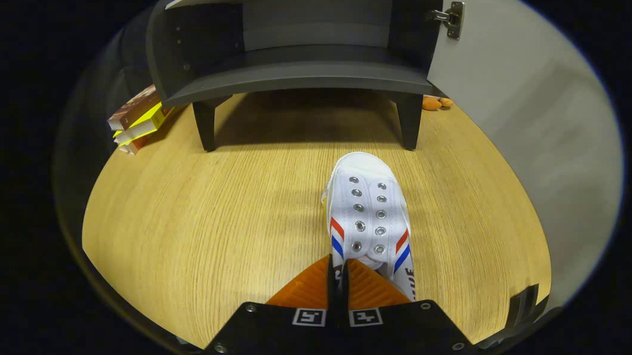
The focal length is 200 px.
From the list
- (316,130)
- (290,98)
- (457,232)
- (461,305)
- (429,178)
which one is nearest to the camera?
(461,305)

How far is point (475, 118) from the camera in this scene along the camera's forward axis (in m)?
0.123

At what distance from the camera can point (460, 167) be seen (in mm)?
242

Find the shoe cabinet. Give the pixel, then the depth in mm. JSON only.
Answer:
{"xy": [304, 33], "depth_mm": 328}

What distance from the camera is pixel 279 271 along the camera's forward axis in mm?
160

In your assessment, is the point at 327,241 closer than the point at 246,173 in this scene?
Yes

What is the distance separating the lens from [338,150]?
26.7 centimetres

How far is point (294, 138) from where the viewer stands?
0.282 metres

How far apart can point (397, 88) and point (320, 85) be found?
0.298 ft

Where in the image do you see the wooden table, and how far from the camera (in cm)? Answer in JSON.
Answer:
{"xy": [202, 236], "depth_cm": 18.2}

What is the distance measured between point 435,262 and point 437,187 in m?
0.113

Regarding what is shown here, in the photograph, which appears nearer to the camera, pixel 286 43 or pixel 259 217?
pixel 259 217

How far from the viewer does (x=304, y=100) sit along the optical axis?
36.7 cm

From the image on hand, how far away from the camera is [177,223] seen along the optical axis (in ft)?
0.631

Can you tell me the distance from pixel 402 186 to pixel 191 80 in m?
0.346

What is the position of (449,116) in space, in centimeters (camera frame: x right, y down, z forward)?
(29.4, -15.9, 34.4)

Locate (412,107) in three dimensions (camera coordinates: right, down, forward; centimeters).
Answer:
(13.3, -11.3, 23.4)

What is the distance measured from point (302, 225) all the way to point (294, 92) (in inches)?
13.30

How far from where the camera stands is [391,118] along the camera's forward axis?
324mm
